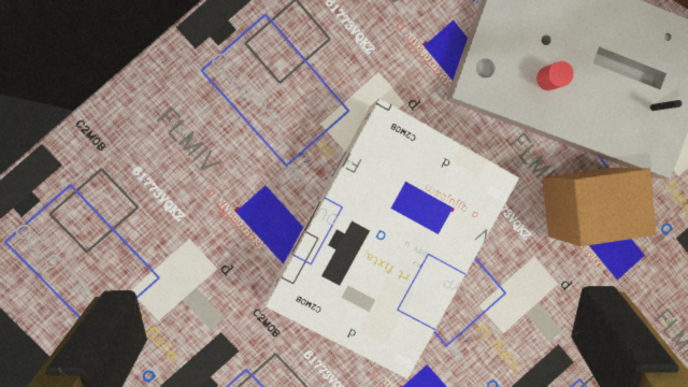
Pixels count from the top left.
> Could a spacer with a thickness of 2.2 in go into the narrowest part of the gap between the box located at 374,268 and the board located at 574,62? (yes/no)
No.
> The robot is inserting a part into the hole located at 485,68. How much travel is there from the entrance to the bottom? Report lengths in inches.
0.4
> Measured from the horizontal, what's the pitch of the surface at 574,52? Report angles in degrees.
0
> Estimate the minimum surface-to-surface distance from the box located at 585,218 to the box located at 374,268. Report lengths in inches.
1.8
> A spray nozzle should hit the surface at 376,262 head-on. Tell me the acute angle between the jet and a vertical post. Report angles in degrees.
0
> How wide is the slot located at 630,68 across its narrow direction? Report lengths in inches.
0.6
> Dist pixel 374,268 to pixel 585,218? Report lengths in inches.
7.1
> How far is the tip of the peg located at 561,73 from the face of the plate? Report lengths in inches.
0.9
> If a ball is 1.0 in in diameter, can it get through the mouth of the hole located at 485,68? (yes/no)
No.
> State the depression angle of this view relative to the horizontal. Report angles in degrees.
84
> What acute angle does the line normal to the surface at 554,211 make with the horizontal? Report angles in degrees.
0
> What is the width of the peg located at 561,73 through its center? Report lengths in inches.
0.9
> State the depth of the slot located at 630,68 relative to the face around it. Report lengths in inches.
0.6
